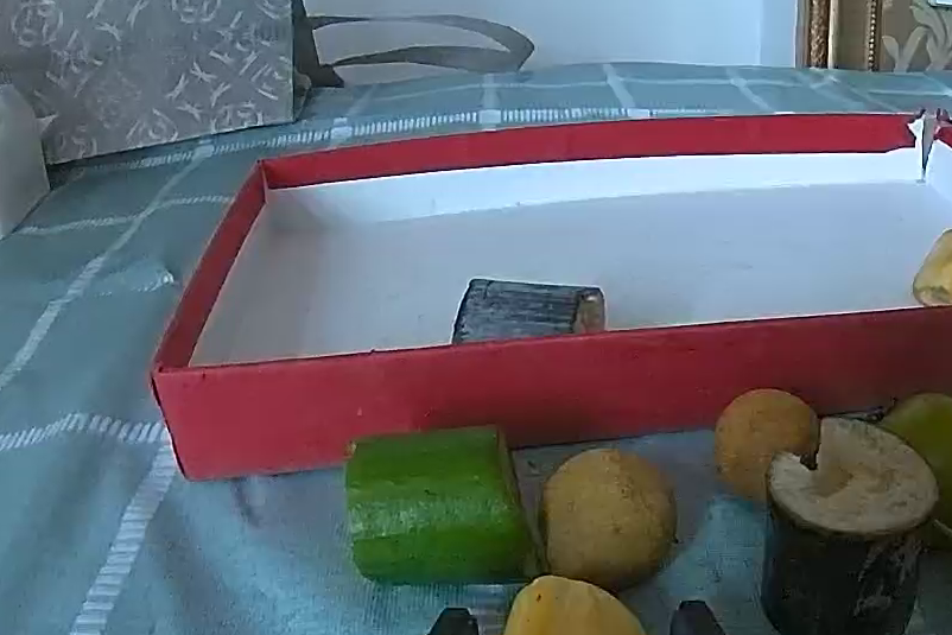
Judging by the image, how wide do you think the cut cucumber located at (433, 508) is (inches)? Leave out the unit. 1.3
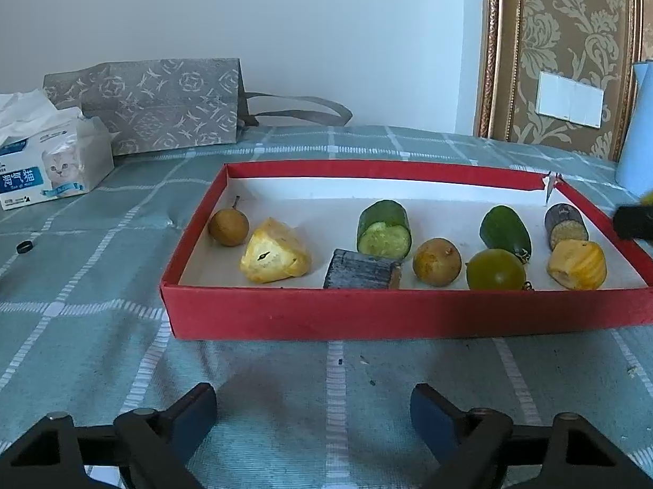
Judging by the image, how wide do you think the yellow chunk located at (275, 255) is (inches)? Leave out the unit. 1.5
